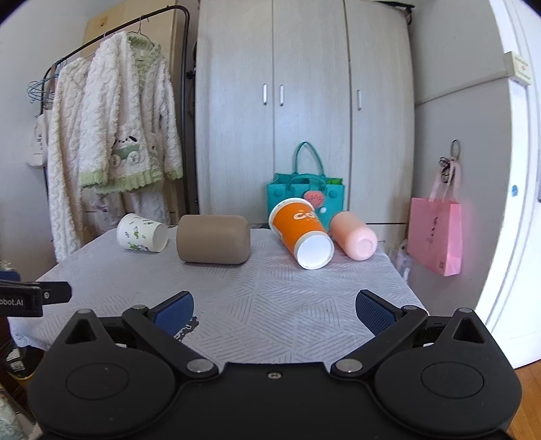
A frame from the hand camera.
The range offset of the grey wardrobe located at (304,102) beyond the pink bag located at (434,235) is 180 mm.
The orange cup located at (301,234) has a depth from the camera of 369 mm.
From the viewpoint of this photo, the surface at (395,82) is 946 mm away.
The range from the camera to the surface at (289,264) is 390 mm.
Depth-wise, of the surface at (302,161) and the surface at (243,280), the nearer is the surface at (243,280).
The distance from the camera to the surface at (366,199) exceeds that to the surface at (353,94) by 168 mm.
